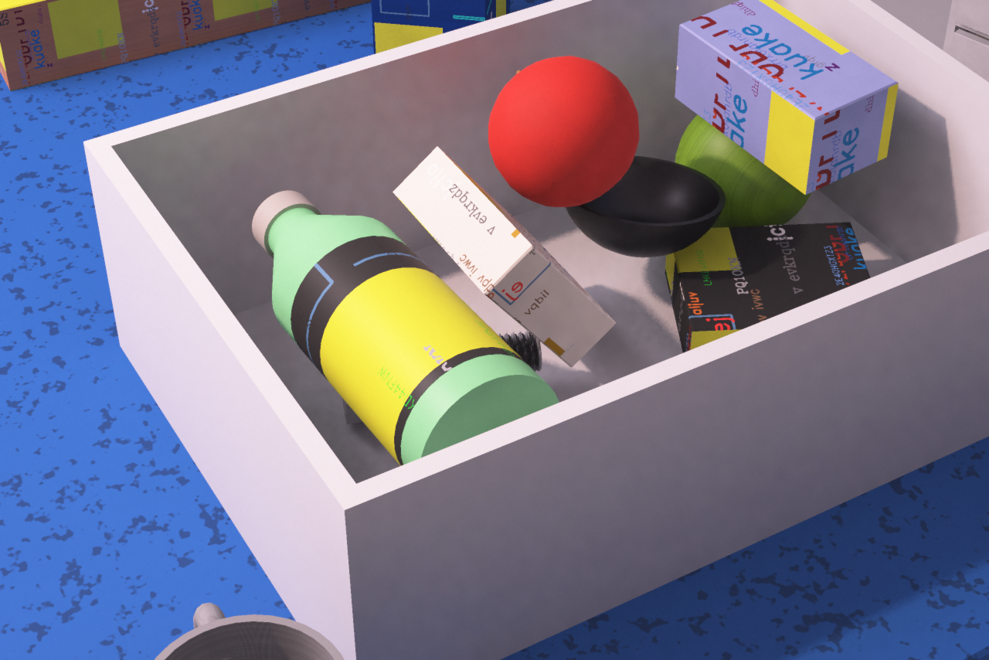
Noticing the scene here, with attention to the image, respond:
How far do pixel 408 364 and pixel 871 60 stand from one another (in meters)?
0.33

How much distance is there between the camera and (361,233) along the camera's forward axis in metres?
0.76

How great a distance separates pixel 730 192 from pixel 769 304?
0.07 m

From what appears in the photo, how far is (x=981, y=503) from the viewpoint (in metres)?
0.80

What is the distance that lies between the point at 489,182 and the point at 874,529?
0.28m

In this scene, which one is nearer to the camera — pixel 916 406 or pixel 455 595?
pixel 455 595

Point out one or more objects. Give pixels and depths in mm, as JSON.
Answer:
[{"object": "bowl", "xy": [653, 203], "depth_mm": 903}]

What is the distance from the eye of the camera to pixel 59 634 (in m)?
0.74

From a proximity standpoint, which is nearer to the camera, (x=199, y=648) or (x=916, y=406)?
(x=199, y=648)

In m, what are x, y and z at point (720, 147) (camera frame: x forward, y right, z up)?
(0.893, 0.112, 0.090)

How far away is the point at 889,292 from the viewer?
28.41 inches

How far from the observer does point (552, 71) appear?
2.665 ft

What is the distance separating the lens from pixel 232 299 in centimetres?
88.5

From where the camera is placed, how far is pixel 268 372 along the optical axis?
26.88 inches

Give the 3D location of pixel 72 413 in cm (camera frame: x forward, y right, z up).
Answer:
(84.1, -19.7, -3.9)

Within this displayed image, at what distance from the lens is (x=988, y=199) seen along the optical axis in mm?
848

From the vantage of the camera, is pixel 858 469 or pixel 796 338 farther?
pixel 858 469

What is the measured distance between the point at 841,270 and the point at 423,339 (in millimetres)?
262
